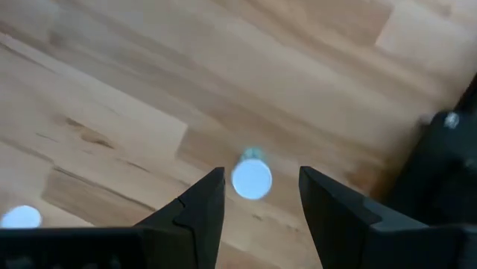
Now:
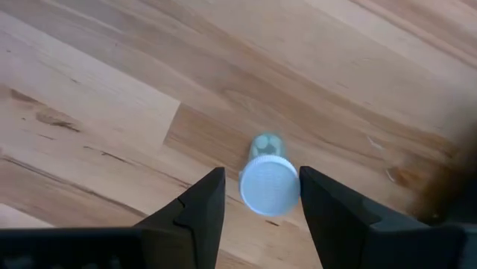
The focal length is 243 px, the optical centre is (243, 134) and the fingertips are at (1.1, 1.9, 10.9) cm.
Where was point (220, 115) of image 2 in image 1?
[217, 134]
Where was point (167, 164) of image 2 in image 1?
[178, 172]
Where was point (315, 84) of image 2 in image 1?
[286, 112]
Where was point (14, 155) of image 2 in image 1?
[62, 166]
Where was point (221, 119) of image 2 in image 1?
[218, 137]
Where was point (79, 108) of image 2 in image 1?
[114, 130]
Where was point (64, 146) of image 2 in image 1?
[101, 159]
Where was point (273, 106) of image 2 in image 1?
[256, 128]
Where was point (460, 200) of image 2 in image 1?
[396, 196]
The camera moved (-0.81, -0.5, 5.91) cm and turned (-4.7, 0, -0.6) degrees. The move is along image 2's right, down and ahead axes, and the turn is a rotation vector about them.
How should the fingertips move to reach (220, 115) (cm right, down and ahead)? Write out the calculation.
Match in image 1: (217, 134)
Lens distortion: small
With the camera's turn undone = (217, 134) rotated by (4.7, 0, 0.6) degrees = (217, 114)
Parallax in x = 217 - 220 = -3 px, too small to triangulate
Depth ≈ 16.2 cm
Right of the camera = (x - centre x) * depth / focal length = (220 - 243) * 16.2 / 243 = -1.5 cm
Down from the camera = (y - centre y) * depth / focal length = (115 - 134) * 16.2 / 243 = -1.3 cm
Offset = (right, down, depth) - fingertips = (-1.5, -1.3, 16.2) - (1.1, 1.9, 10.9) = (-2.6, -3.2, 5.3) cm
Between the fingers? no
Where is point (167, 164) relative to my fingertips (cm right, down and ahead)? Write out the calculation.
Match in image 1: (178, 172)
Lens distortion: small, but the point shifts too little to triangulate reliably
Depth ≈ 17.2 cm
Right of the camera = (x - centre x) * depth / focal length = (167 - 243) * 17.2 / 243 = -5.4 cm
Down from the camera = (y - centre y) * depth / focal length = (164 - 134) * 17.2 / 243 = 2.1 cm
Offset = (right, down, depth) - fingertips = (-5.4, 2.1, 17.2) - (1.1, 1.9, 10.9) = (-6.5, 0.2, 6.3) cm
Between the fingers? no
